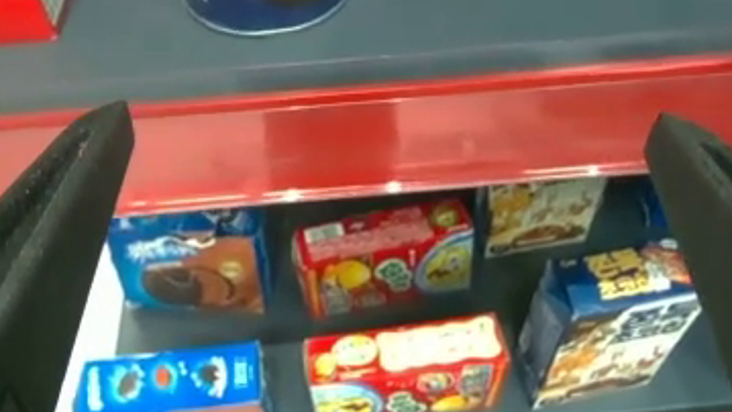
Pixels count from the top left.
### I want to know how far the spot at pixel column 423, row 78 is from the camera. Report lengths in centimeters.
22.0 cm.

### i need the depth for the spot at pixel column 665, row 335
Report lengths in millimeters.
482 mm.

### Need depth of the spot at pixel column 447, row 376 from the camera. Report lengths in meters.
0.483 m.

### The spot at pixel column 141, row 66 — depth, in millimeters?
217 mm.

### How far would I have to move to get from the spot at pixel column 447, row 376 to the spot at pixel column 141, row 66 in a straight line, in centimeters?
34.0 cm.

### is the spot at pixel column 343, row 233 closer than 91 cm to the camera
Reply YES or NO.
YES.

